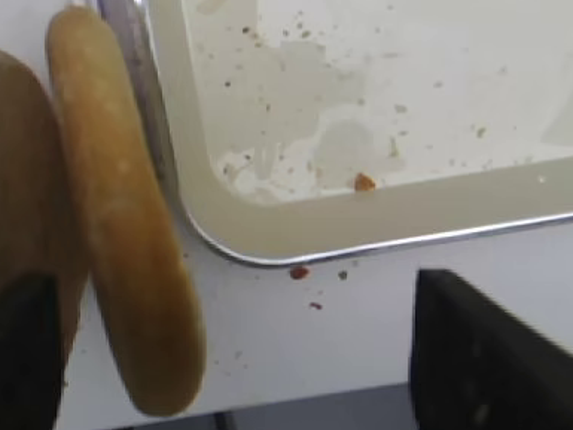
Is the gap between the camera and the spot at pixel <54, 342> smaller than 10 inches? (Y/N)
Y.
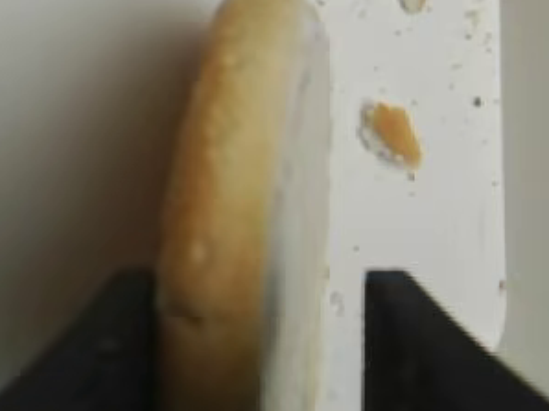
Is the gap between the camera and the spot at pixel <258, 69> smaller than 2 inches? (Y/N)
N.
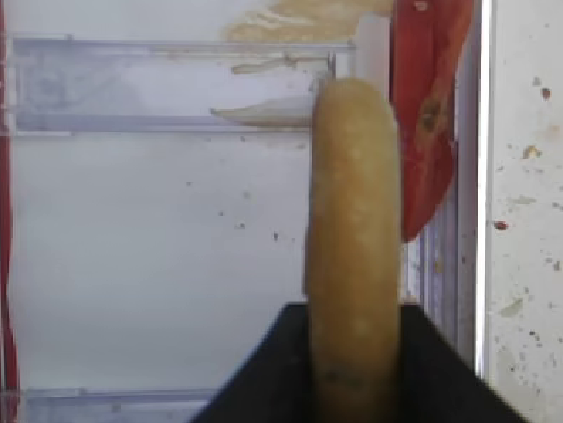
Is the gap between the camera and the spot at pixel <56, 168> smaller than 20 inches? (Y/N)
Y.
